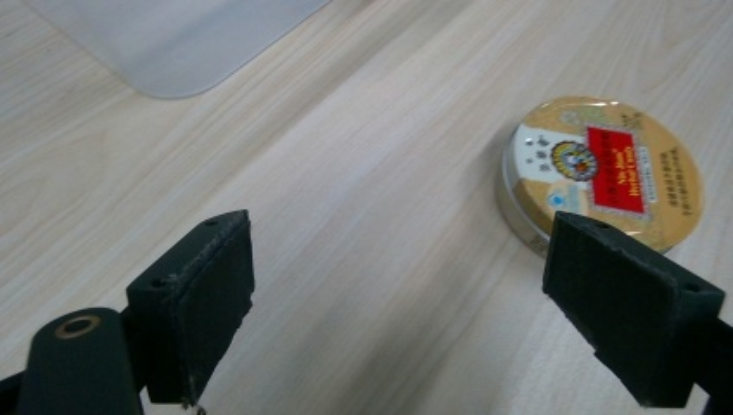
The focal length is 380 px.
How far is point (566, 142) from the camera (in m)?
0.14
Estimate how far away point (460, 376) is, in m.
0.13
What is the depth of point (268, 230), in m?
0.15
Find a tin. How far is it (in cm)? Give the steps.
Location: (600, 172)
Edges: (499, 177), (696, 172)
Size in pixels = sqrt((696 - 499)**2 + (177 - 172)**2) = 197 px
True size ~ 7.2 cm
Depth = focal length * true size / size in pixels = 380 * 7.2 / 197 = 13.9 cm
